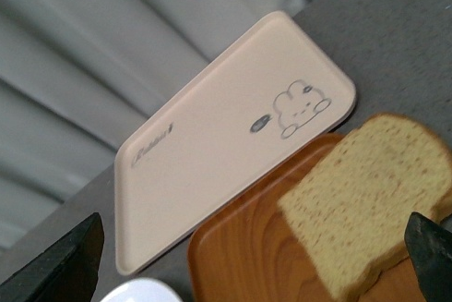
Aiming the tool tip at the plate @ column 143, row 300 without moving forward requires four inches left and eleven inches down.
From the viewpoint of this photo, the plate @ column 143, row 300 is sixteen inches away.
